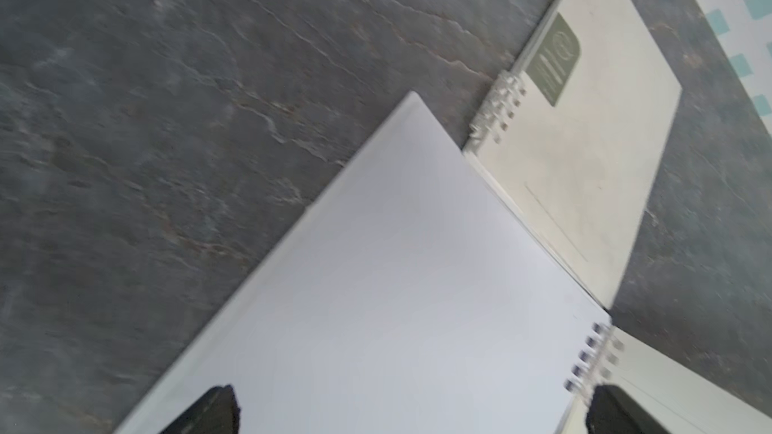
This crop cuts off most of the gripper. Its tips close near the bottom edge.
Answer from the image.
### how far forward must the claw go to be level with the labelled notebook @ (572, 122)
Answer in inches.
7.6

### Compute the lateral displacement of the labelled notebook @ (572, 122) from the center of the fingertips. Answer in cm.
right by 11.5

